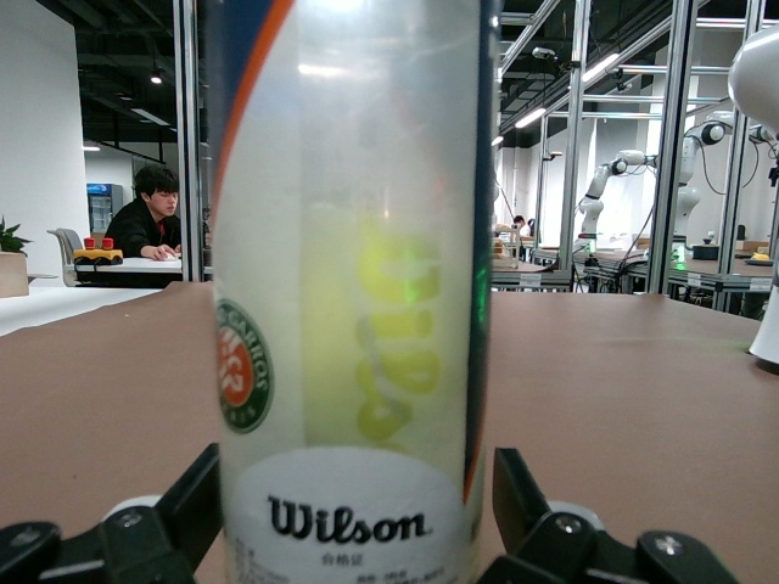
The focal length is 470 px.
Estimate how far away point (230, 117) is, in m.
0.10
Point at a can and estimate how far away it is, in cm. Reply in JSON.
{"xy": [353, 304], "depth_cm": 9.5}
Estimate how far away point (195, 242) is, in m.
1.12
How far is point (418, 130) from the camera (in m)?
0.09
